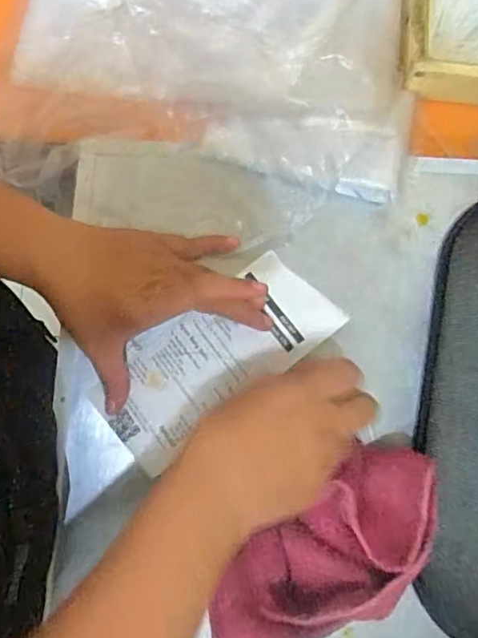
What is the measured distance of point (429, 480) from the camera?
15.13 inches

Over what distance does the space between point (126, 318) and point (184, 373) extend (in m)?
0.065

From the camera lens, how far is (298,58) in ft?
1.307

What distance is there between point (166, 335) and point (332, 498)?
0.519 feet

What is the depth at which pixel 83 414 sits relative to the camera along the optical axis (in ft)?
1.375

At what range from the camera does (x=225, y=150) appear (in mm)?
424

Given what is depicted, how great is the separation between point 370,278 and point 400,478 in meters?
0.139

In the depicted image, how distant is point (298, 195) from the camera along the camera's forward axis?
1.390 feet

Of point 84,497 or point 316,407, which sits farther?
point 84,497

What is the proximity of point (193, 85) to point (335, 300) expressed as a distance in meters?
0.198

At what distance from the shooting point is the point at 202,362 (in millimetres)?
430

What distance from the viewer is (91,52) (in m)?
0.418

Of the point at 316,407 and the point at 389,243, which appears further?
the point at 389,243

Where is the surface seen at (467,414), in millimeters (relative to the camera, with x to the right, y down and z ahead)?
(162, 65, 427)

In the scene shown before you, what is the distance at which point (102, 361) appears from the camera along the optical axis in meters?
0.412

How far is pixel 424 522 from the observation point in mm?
377

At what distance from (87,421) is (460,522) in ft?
0.897

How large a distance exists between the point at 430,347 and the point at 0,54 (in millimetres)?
413

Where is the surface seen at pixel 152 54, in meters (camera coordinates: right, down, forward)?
(-0.068, -0.209, 0.414)

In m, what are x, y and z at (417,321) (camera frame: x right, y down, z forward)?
(0.134, -0.001, 0.438)

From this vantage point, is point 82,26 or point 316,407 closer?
point 316,407
